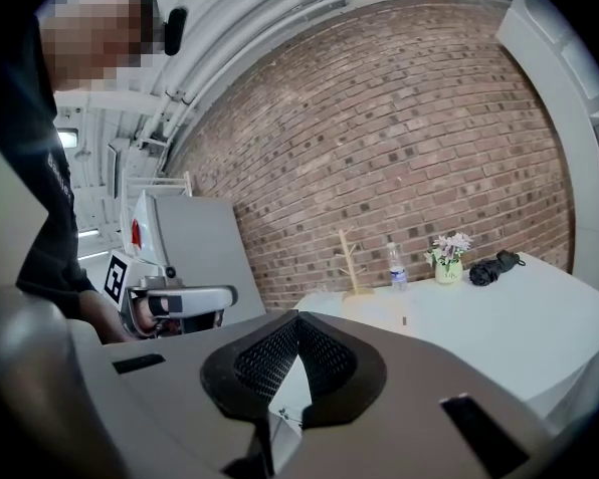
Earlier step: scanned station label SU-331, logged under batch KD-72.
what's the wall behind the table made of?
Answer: brick
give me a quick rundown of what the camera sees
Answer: A white table against a brick wall holds a small wooden peg stand, a clear plastic bottle, flowers in a greenish vase and a crumpled black item. A person in dark clothing is on the left with a hand near a gripper-like device carrying a black and white square marker. This gripper's dark textured jaws are in the foreground.
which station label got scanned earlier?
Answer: SU-331
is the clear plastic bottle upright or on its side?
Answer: upright
How do the point at (379, 303) and the spot at pixel (239, 160) compare, which is closer to the camera?
Answer: The point at (379, 303).
